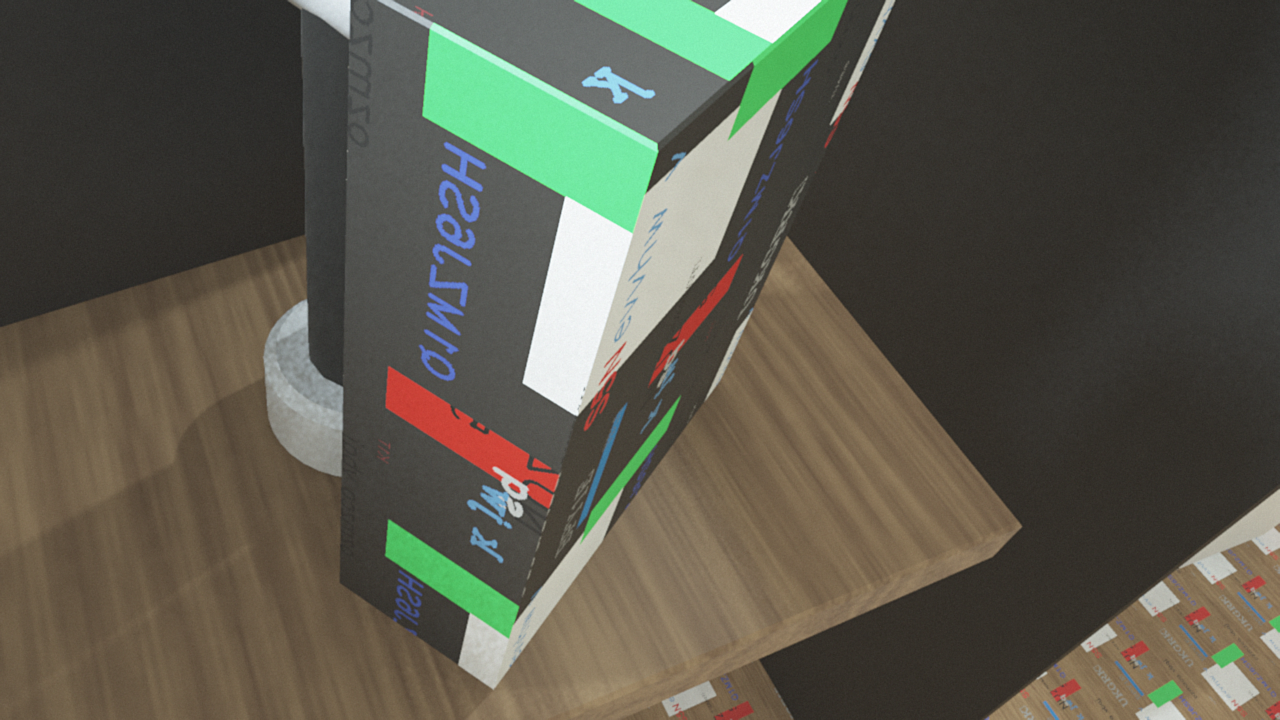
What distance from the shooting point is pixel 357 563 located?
0.295 metres

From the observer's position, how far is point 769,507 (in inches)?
14.75

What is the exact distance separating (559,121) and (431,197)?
0.038 meters

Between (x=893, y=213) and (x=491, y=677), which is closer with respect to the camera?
(x=491, y=677)

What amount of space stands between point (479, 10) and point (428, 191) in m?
0.035

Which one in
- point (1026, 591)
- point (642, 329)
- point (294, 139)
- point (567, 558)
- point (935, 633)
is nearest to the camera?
point (642, 329)

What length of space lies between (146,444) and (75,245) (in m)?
0.079

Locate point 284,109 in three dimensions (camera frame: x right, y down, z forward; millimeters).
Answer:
(-135, -95, 361)

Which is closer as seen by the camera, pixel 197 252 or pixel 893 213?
pixel 197 252

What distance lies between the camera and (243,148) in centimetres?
36.1

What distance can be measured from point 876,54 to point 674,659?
686mm

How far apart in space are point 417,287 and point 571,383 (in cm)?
3.9

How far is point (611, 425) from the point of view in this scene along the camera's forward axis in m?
0.240

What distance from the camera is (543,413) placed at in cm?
20.4

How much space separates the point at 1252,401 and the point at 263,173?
0.621 metres

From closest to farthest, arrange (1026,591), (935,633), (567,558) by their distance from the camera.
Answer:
1. (567,558)
2. (1026,591)
3. (935,633)

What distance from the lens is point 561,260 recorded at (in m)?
0.175

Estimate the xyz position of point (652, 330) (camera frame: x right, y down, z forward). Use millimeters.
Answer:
(3, -7, 223)

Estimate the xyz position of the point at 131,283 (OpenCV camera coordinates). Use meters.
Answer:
(-0.198, -0.030, 0.370)

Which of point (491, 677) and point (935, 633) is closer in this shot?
point (491, 677)

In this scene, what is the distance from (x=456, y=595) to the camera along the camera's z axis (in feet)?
0.900

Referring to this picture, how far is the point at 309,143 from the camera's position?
258 millimetres

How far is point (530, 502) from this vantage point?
0.227 metres
